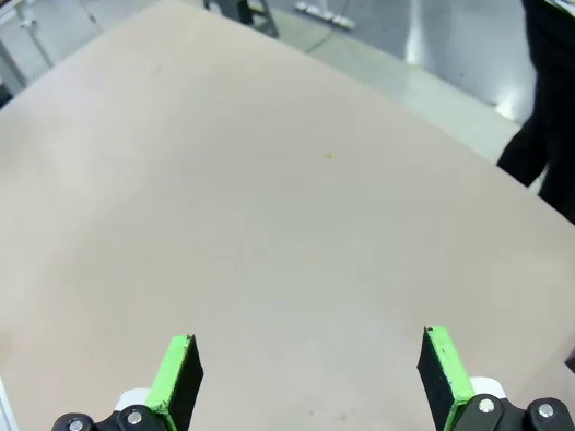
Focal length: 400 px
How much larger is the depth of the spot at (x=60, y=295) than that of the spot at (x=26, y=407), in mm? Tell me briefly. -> That's about 75 millimetres.
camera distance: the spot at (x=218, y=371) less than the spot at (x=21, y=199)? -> yes
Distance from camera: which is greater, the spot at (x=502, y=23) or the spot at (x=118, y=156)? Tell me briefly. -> The spot at (x=502, y=23) lies farther out.
